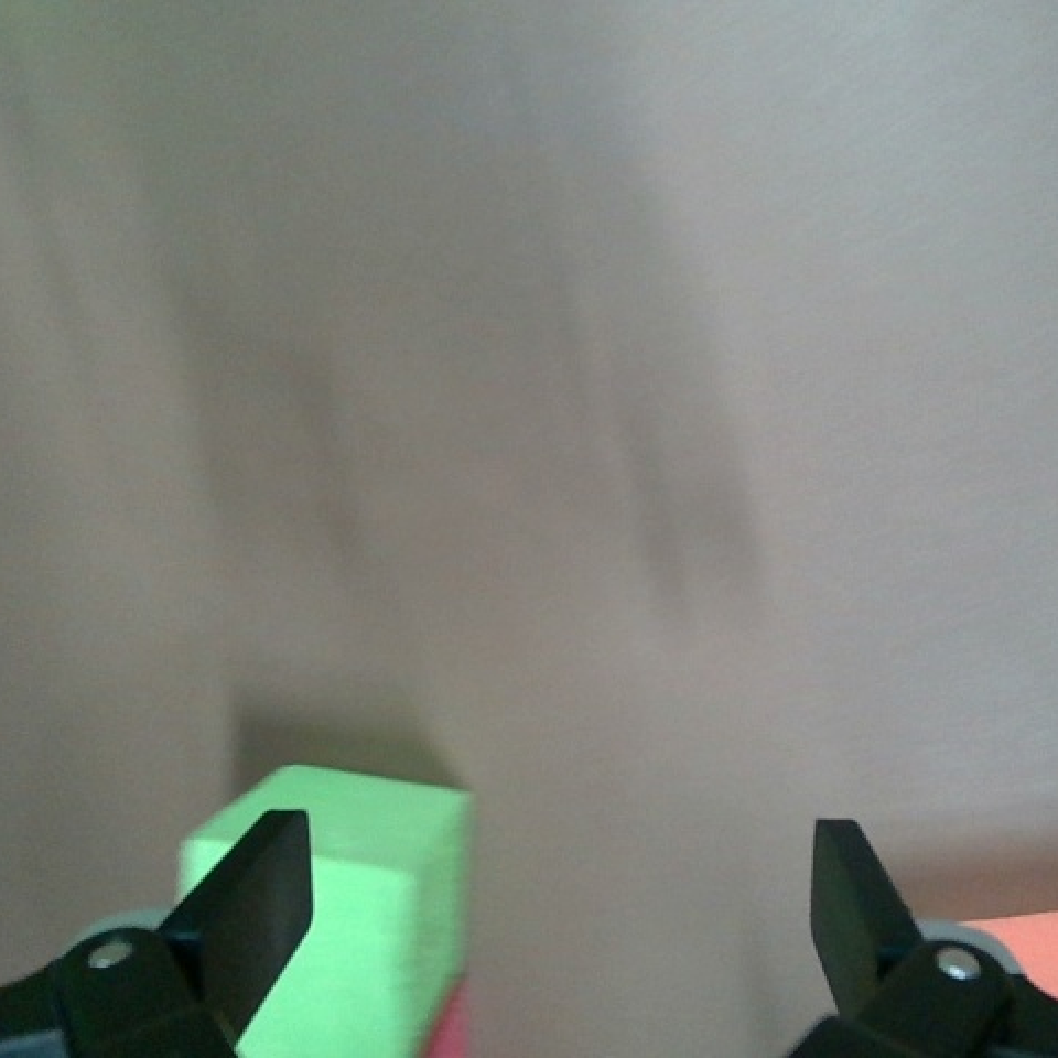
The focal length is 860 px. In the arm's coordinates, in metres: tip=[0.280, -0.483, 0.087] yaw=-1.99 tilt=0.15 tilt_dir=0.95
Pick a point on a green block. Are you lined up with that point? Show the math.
Green block: at (378, 964)
Spot straight below the gripper: (630, 725)
Offset right in the image ~ -0.058 m
Offset up in the image ~ -0.048 m
Image right, in the arm's axes = (cos(yaw), sin(yaw)) = (cos(-1.99), sin(-1.99)) = (-0.407, -0.913)
Image up, in the arm's axes = (-sin(yaw), cos(yaw)) = (0.913, -0.407)
Move = offset right * image right + offset up * image up = -0.058 * (-0.407, -0.913) + (-0.048) * (0.913, -0.407) = (-0.020, 0.072) m
New position = tip + move = (0.280, -0.483) + (-0.020, 0.072) = (0.260, -0.411) m
Length of the move = sqrt((-0.020)**2 + 0.072**2) = 0.075 m
Lined up (within 0.02 m)? 0.075 >= 0.02, so no
